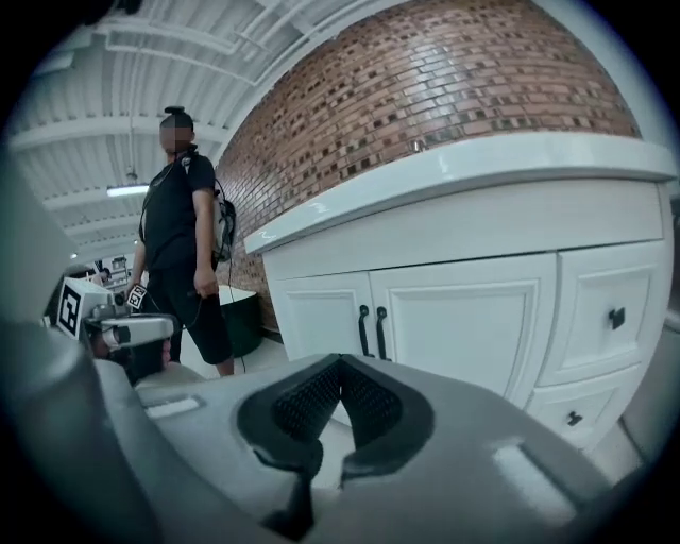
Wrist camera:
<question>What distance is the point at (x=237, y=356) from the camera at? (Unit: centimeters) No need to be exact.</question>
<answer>121cm</answer>
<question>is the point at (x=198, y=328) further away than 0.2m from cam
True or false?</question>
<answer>true</answer>
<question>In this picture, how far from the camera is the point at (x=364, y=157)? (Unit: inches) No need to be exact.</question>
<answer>27in</answer>
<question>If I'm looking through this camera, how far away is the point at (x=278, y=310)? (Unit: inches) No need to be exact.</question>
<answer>18in</answer>
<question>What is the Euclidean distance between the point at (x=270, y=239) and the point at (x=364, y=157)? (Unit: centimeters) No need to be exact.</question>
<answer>64cm</answer>
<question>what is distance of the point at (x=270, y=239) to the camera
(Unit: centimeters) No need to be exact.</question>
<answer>35cm</answer>
